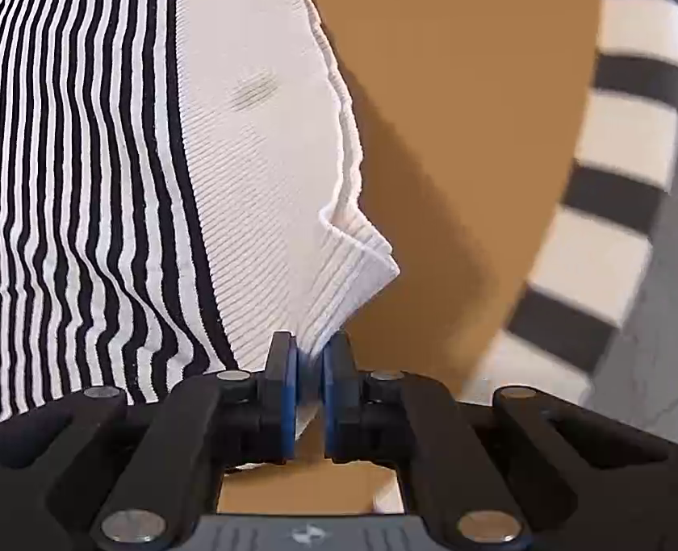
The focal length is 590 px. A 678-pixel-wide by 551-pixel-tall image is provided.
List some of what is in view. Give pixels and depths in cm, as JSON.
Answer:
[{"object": "white ribbed hem", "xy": [267, 71], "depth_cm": 24.1}]

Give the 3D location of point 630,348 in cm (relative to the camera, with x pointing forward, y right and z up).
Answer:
(86.2, 45.3, -12.1)

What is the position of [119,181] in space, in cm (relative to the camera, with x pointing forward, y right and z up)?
(25.7, -9.8, 4.1)

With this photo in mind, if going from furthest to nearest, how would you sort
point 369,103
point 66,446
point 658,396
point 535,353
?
point 658,396
point 369,103
point 535,353
point 66,446

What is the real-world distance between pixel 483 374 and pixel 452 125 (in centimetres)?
9.0

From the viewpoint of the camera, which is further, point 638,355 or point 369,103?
point 638,355

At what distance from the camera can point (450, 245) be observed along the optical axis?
20.4 centimetres

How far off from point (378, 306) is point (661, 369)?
80.6cm

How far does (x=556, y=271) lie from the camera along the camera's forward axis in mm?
188

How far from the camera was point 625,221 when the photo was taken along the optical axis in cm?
18.2

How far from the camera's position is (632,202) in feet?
0.598

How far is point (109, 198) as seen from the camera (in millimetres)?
256

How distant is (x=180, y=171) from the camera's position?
0.795 feet

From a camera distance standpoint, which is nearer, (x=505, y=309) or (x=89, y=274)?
(x=505, y=309)

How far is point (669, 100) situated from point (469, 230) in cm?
8.6

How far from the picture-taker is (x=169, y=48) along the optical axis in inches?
10.60

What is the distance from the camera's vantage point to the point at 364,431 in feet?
0.326

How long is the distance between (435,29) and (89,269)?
0.582ft
